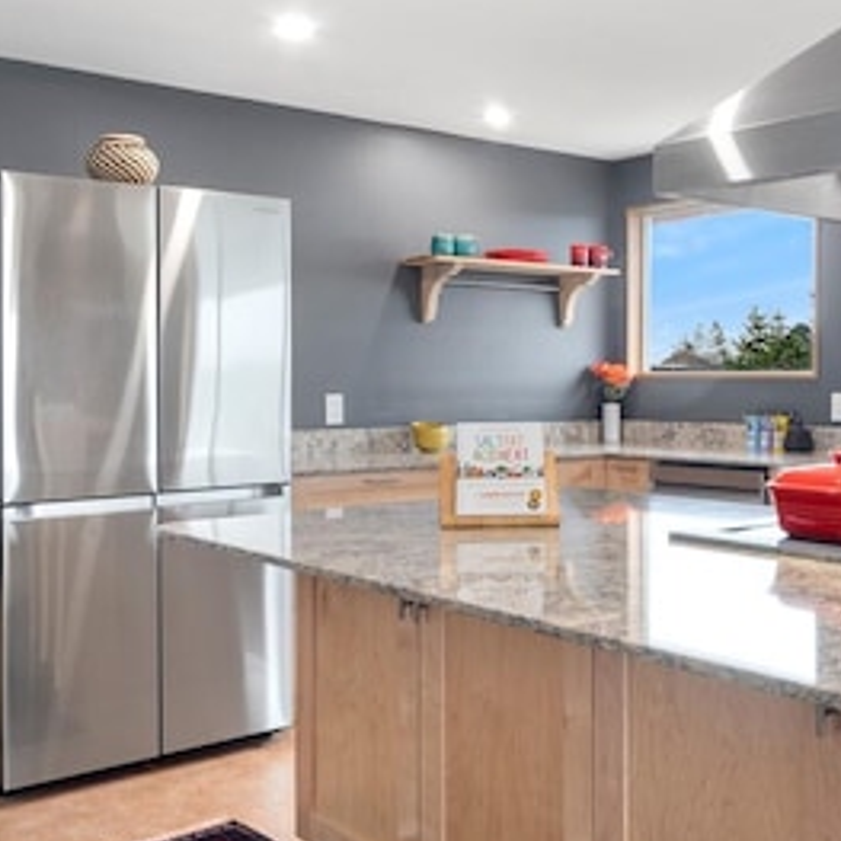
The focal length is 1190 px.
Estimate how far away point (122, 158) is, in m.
3.781
